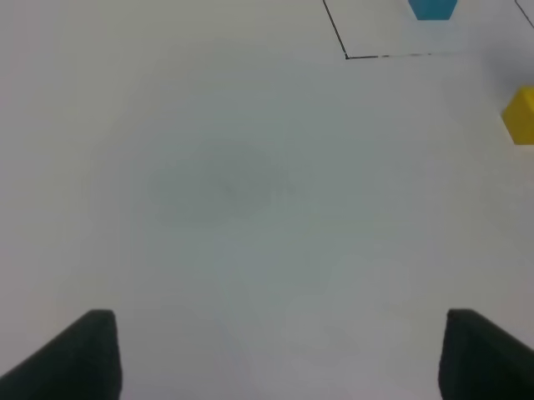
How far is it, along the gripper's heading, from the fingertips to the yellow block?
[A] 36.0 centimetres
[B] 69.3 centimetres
[A] 36.0 centimetres
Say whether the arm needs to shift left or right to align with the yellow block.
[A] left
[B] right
[B] right
